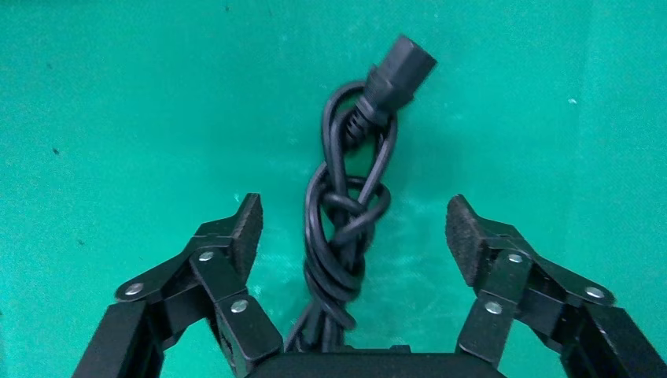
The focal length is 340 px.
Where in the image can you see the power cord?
[346,213]

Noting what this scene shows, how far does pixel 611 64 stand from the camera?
7.45 inches

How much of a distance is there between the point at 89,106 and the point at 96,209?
6.0cm

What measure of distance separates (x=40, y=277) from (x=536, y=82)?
0.318m

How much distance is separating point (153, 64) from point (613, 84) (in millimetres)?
258

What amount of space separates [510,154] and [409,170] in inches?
2.33

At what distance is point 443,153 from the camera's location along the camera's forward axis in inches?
7.78

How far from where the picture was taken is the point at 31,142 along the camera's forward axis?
195 mm

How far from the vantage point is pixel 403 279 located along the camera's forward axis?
211 millimetres

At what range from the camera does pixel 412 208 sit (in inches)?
8.00

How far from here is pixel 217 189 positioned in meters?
0.201

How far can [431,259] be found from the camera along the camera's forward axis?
20.9 centimetres

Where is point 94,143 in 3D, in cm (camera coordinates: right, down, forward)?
(-13.8, -2.9, 19.6)

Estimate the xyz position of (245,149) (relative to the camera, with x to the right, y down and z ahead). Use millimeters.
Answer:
(-51, -25, 197)

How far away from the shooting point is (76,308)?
214 millimetres
